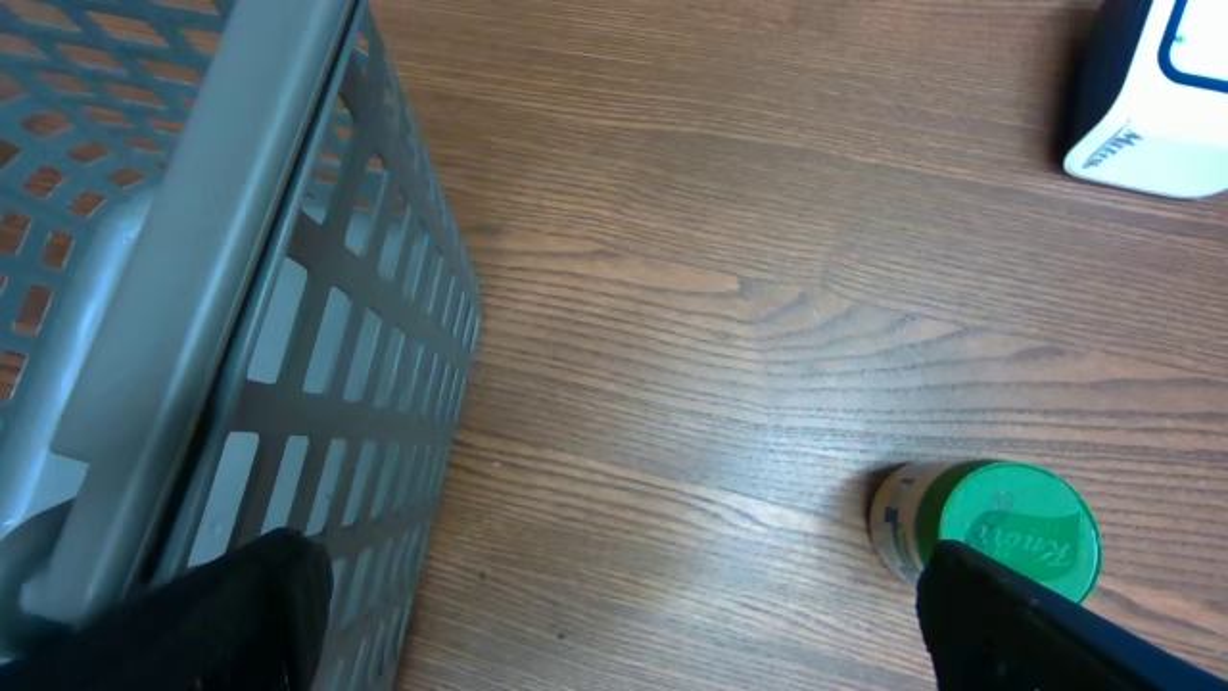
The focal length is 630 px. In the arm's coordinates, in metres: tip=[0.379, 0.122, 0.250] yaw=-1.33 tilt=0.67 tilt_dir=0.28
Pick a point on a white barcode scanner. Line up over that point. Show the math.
White barcode scanner: at (1148, 116)
Going straight down, the gripper lands at: (628, 506)
Error right in the picture ≈ 0.269 m
Error up in the picture ≈ 0.201 m
Picture right, in the arm's axes = (cos(yaw), sin(yaw)) = (cos(-1.33), sin(-1.33)) = (0.238, -0.971)
Picture up, in the arm's axes = (-sin(yaw), cos(yaw)) = (0.971, 0.238)
Move = error right × picture right + error up × picture up = 0.269 × (0.238, -0.971) + 0.201 × (0.971, 0.238) = (0.259, -0.213) m
Goal = tip + move = (0.379, 0.122) + (0.259, -0.213) = (0.638, -0.091) m
Length of the move = √(0.259² + (-0.213)²) = 0.335 m
Lined up already (within 0.02 m)? 0.335 ≥ 0.02, so no
